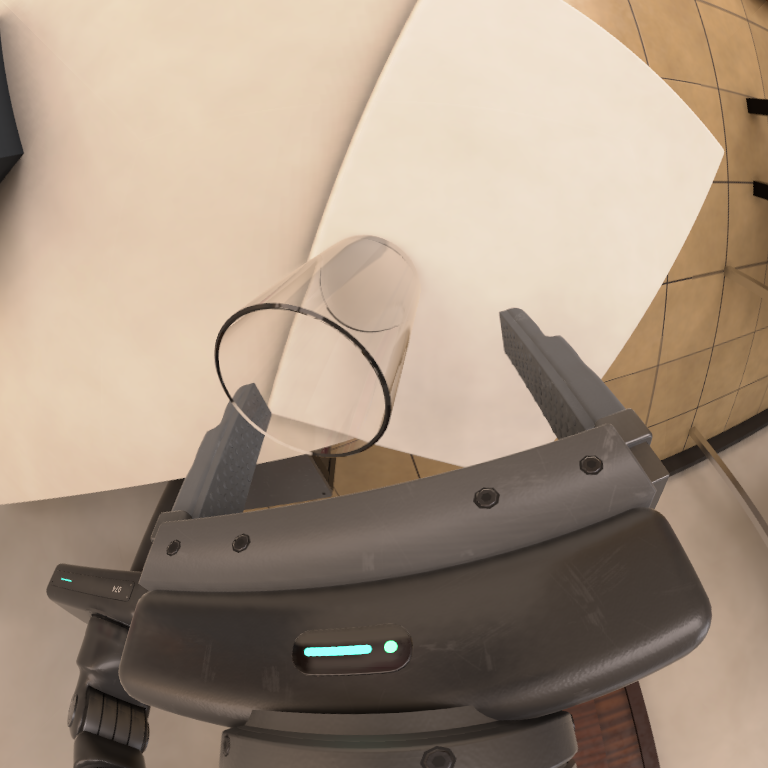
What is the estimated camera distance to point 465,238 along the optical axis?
17.9 cm

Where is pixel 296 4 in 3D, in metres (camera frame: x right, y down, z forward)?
(-0.046, -0.202, 0.111)

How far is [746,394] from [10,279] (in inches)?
97.39

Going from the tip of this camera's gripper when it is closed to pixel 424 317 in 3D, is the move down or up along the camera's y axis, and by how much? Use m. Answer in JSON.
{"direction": "up", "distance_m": 0.031}

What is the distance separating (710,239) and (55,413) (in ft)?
5.446

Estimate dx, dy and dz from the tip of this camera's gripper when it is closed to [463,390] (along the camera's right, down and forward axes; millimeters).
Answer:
(56, 12, 81)

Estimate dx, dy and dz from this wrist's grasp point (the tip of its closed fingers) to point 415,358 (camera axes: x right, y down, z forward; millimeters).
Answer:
(23, -8, 66)

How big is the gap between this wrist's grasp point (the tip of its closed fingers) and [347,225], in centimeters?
7.9

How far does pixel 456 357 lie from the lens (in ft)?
0.724

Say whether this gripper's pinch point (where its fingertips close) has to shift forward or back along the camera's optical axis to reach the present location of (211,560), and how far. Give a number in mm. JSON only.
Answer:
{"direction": "back", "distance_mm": 90}

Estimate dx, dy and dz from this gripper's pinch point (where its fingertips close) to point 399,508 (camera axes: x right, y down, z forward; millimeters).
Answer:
(6, 31, -90)

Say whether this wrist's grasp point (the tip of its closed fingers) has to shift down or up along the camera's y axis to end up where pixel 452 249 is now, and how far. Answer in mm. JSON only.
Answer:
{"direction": "up", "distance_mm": 65}

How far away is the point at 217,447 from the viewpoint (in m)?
0.121

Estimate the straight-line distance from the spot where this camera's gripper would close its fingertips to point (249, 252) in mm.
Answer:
111

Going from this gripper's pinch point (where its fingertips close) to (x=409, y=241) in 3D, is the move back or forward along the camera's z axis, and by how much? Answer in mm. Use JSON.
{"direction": "forward", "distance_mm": 26}

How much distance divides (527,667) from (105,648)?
2.066ft

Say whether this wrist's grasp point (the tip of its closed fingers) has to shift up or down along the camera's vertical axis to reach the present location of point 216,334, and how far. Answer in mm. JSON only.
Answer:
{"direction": "up", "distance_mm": 25}

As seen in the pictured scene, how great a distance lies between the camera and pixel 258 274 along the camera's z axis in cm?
20.1

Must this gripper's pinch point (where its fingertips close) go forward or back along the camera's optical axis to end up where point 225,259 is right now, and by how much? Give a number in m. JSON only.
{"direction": "forward", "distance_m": 0.040}

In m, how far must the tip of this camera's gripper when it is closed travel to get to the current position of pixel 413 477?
1.275
